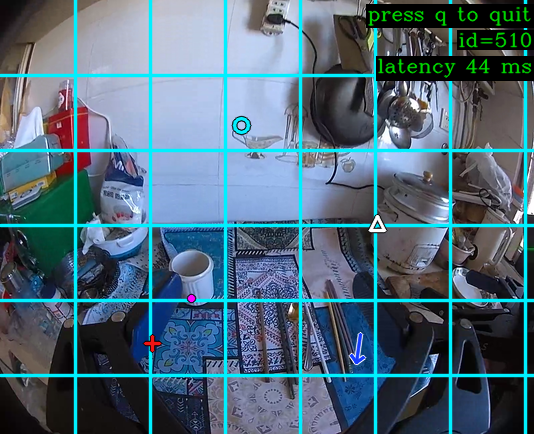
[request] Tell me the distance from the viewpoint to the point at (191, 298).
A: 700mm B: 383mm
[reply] B
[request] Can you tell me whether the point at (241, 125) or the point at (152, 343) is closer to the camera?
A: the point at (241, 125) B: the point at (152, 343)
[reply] B
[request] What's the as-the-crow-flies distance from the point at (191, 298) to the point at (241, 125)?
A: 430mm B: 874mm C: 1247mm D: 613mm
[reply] A
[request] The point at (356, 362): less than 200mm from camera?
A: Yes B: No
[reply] B
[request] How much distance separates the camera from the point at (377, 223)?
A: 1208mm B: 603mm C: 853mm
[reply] B
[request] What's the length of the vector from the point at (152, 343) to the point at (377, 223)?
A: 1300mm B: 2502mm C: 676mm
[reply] C
